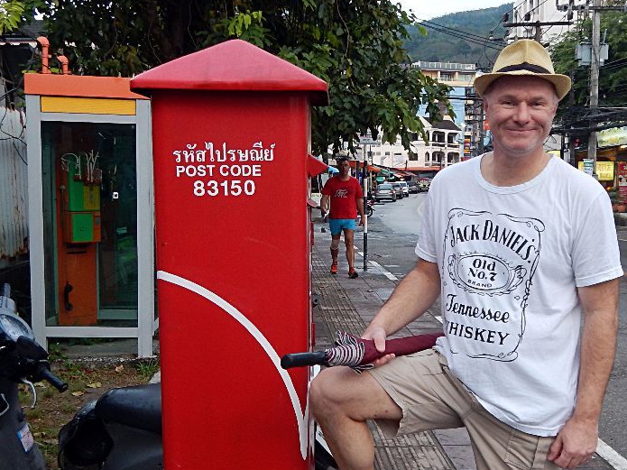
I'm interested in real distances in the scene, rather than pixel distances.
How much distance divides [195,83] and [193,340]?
0.75 metres

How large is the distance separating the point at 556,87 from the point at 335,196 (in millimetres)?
10599

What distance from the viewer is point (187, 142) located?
249 centimetres

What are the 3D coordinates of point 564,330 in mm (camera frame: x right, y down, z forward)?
(718, 274, 2354)

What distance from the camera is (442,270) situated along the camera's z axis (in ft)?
8.53

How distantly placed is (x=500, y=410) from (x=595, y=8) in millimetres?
30983

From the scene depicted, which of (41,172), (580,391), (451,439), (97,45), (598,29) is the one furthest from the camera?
(598,29)

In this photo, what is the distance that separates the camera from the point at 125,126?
717 centimetres

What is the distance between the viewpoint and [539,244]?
7.72 feet

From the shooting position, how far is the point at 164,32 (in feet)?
29.0

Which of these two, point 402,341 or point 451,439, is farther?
point 451,439

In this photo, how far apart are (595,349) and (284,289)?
920 millimetres

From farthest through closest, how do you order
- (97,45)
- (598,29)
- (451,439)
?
(598,29), (97,45), (451,439)

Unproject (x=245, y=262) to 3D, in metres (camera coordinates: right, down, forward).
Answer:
(-0.20, 0.08, 2.51)

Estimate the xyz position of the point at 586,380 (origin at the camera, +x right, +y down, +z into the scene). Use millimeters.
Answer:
(769, 408, 2300)

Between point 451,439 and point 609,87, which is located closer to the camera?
point 451,439

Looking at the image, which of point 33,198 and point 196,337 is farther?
point 33,198

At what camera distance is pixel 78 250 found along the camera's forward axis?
7656mm

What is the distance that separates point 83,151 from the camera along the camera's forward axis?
7.57 m

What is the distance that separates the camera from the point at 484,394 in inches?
94.2

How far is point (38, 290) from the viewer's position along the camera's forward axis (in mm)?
6950

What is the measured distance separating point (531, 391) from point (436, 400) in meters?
0.30

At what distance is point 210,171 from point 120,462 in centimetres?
149
